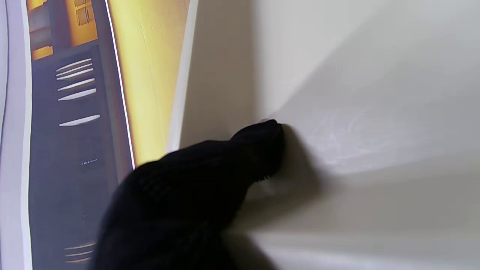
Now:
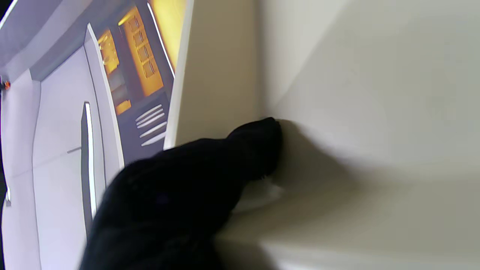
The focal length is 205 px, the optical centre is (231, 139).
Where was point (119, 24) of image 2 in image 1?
out of view
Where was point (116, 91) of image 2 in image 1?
[36, 32]
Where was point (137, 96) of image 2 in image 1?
[62, 44]
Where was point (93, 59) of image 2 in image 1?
out of view
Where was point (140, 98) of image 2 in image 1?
[67, 47]
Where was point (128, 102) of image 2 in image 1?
[50, 48]
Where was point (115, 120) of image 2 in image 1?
[29, 65]
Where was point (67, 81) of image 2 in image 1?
out of view
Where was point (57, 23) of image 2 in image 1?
out of view
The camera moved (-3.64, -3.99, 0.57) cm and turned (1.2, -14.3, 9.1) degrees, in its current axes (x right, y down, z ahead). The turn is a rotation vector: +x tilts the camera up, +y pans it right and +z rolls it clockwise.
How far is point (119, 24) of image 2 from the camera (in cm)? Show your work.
In image 1: out of view, so can't triangulate
Depth ~ 59.0 cm
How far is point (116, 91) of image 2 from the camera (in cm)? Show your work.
In image 1: (36, 32)
Lens distortion: too large to triangulate
Depth ~ 57.8 cm
